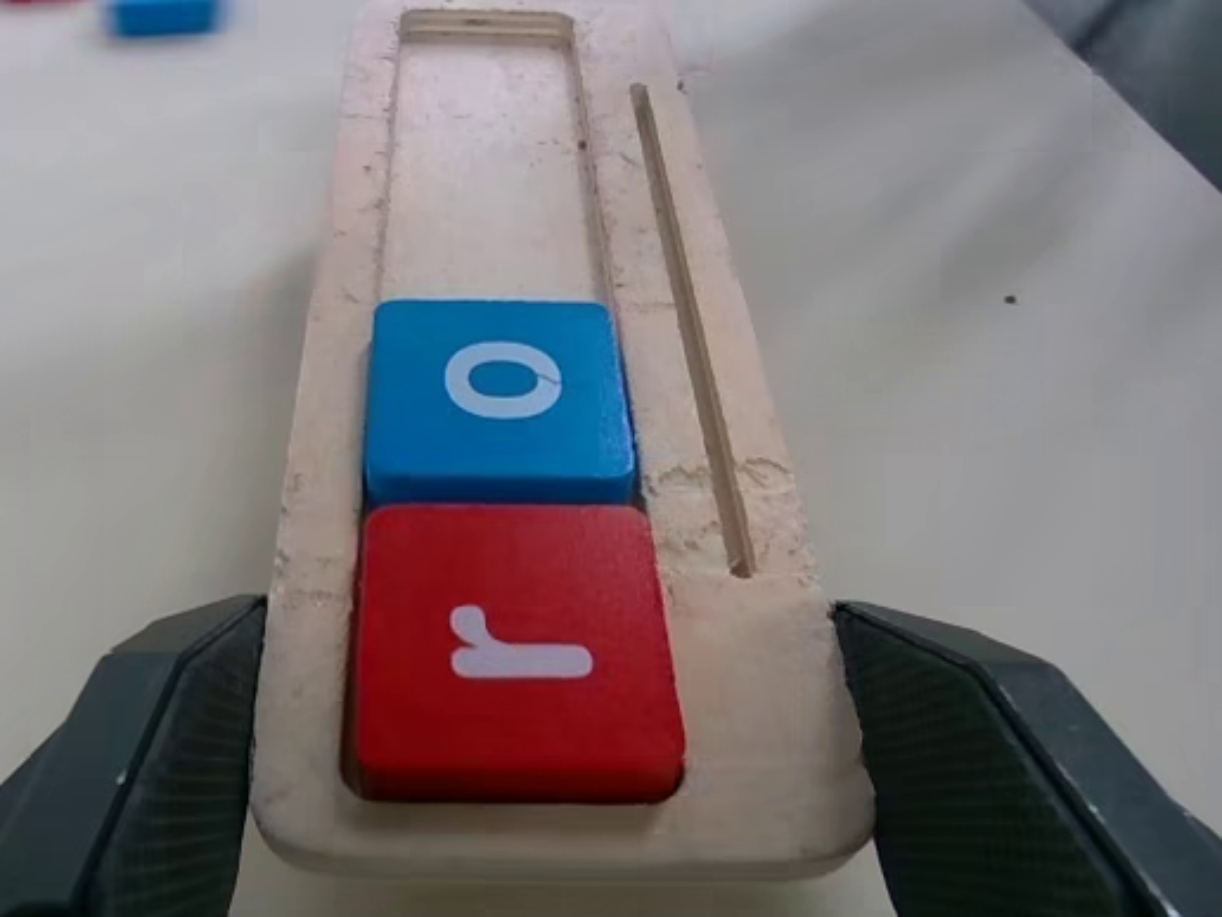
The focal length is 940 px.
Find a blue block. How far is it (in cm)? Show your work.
Position in the image: (498, 401)
Opposite edges: (368, 401), (626, 401)
Size in the image = 626 - 368 = 258 px
True size ≈ 3.0 cm
Distance = focal length * true size / size in the image = 940 * 3.0 / 258 = 10.9 cm
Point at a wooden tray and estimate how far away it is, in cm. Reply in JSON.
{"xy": [519, 159], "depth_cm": 14.8}
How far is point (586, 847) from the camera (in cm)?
8.1
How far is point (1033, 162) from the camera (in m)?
0.190
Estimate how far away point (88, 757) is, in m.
0.065
